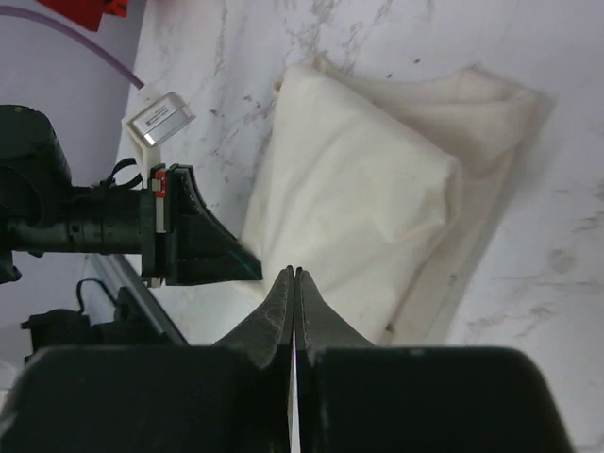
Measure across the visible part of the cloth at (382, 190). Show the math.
Physical size: about 17.2 cm
Opposite edges: (268, 148), (483, 227)
Size in pixels = sqrt((483 - 268)^2 + (227 - 148)^2) = 229 px
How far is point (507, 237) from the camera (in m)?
0.216
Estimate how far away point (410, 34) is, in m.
0.264
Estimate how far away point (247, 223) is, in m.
0.358
